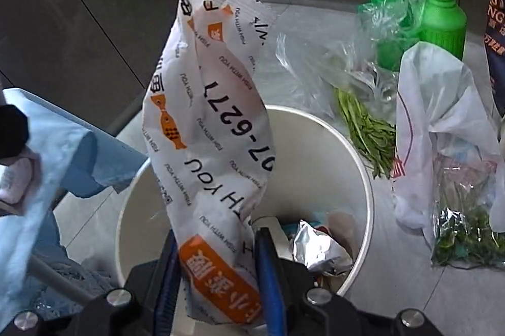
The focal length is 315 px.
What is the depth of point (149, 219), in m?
0.28
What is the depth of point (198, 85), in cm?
10.9
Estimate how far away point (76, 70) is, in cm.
91.4
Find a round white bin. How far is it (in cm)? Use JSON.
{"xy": [365, 187], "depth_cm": 18.0}
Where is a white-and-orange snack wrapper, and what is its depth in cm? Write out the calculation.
Position in the image: (210, 126)
Opposite edges: (148, 152), (274, 149)
Apparent size = sqrt((274 - 148)^2 + (152 - 149)^2) = 126 px
Physical size: about 4.9 cm
Distance from the camera = focal length * physical size / apparent size = 315 * 4.9 / 126 = 12.2 cm
